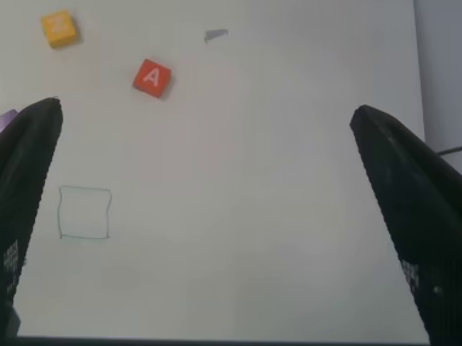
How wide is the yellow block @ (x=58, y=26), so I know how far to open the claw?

3.1 centimeters.

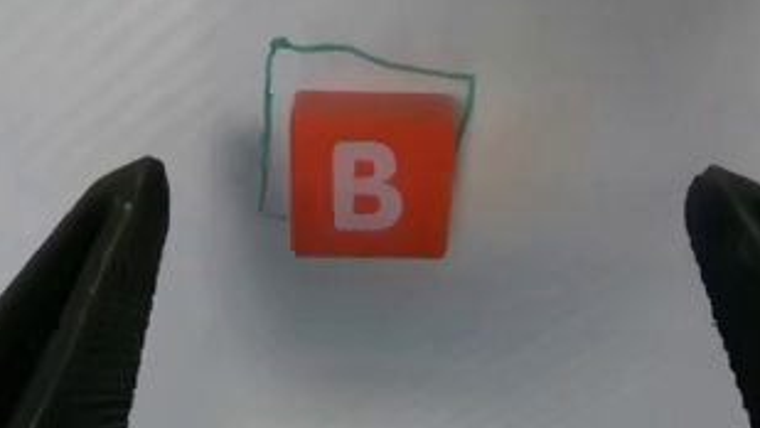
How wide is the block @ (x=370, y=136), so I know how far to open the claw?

3.0 centimeters.

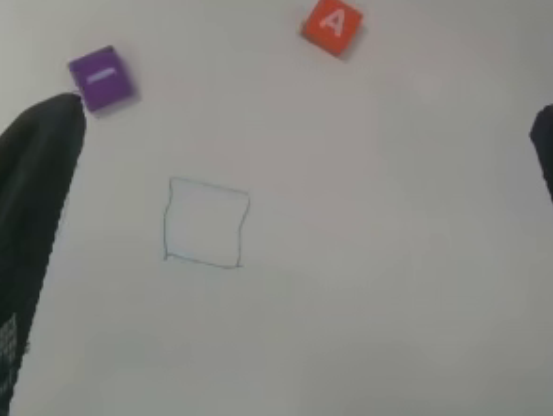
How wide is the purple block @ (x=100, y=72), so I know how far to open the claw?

2.9 centimeters.

